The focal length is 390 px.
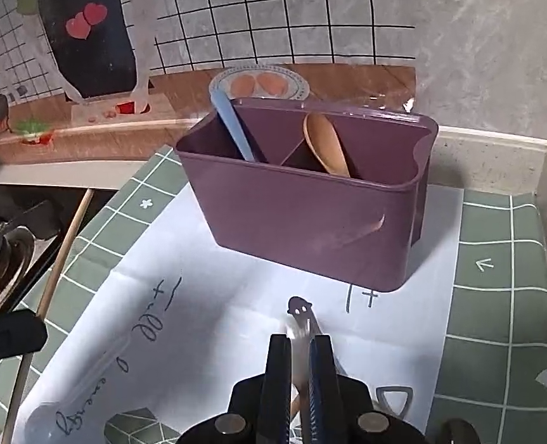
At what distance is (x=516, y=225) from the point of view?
29.4cm

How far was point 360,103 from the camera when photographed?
14.55 inches

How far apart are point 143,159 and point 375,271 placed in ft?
1.228

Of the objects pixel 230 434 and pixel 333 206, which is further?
pixel 333 206

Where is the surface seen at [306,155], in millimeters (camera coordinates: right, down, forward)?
(25, -51, 292)

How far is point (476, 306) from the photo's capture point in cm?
25.6

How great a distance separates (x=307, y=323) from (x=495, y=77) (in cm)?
27.3

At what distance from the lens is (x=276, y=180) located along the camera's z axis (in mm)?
259

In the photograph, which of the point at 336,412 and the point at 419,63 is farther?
the point at 419,63

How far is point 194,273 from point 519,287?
0.888ft

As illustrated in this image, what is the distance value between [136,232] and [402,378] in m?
0.294

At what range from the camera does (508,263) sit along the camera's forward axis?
27.1 centimetres

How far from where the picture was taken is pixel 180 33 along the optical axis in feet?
1.268

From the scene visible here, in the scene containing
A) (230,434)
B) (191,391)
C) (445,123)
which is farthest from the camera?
(445,123)

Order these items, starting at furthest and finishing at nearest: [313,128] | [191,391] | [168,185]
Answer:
[168,185]
[313,128]
[191,391]

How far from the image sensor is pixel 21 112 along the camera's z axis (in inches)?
22.75

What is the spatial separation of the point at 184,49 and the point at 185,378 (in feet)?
1.108

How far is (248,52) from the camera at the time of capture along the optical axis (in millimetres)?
377

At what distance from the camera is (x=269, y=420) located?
7.8 cm

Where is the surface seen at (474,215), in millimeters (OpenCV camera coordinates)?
(183, -8, 323)

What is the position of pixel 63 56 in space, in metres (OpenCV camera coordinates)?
(-0.301, -0.240, 0.462)

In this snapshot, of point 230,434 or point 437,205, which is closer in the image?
point 230,434

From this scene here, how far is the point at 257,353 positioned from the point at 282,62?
0.278 metres
